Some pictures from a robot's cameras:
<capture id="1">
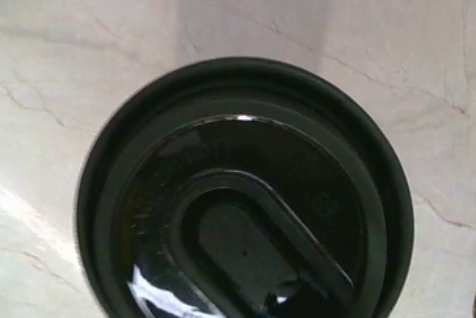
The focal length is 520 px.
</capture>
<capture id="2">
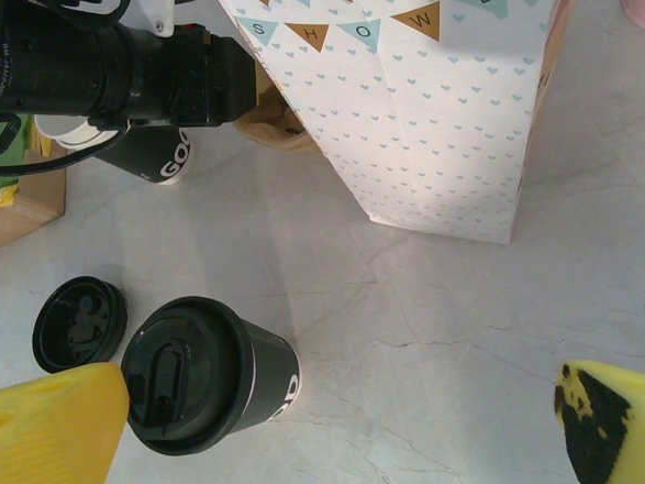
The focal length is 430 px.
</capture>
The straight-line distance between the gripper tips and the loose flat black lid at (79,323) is 41.4cm.
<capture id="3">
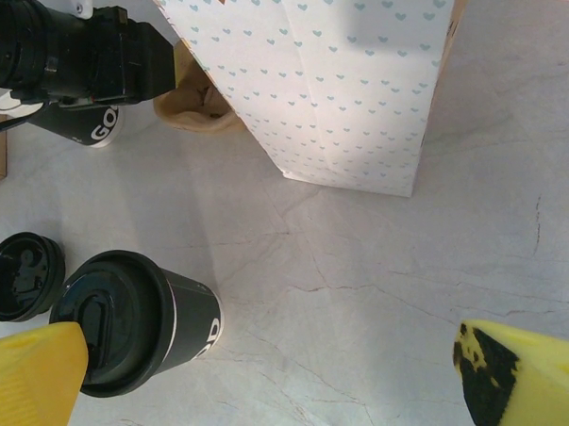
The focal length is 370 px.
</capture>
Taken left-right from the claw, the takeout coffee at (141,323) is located 7.2cm left.
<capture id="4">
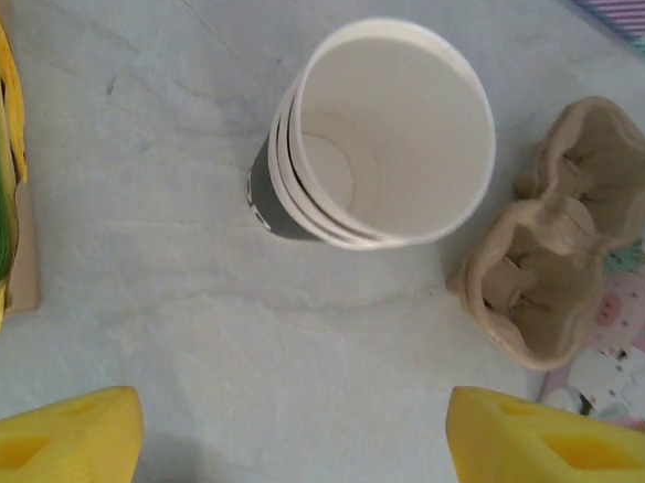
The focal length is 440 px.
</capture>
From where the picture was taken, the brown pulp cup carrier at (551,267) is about 33.0cm away.
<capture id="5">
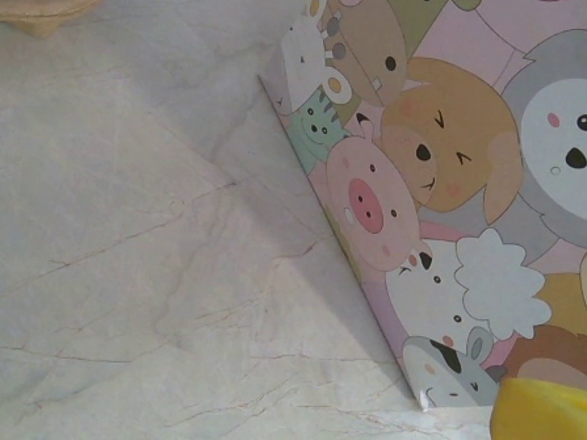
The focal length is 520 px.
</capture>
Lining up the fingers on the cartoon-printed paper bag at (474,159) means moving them 9.1cm right and 0.6cm up.
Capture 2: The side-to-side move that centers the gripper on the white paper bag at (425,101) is 3.6cm right.
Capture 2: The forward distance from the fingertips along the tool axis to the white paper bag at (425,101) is 11.3cm.
